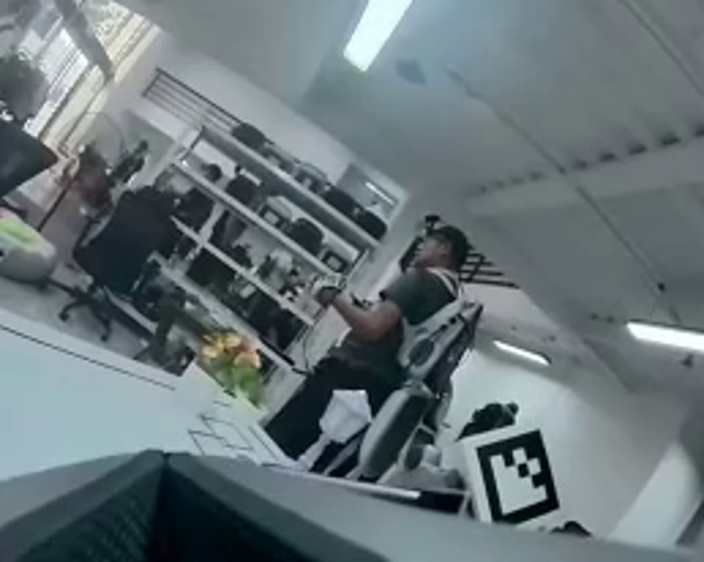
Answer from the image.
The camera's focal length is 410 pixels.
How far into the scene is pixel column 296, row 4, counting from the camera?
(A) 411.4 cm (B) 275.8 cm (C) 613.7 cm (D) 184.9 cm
B
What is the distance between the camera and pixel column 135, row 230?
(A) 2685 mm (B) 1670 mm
A
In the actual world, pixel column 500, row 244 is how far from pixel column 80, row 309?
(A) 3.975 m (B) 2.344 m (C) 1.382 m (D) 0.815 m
A
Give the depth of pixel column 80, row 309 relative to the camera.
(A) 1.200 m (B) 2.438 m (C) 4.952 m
B
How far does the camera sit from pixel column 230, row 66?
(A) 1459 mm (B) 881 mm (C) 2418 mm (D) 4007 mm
D
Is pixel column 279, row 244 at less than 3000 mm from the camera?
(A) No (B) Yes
A
